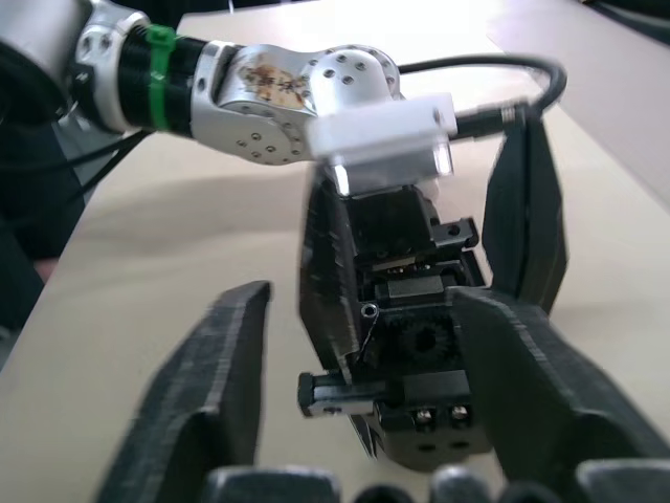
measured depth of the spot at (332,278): 102 millimetres
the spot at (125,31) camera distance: 213 millimetres
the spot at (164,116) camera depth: 227 millimetres
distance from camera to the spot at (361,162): 121 millimetres
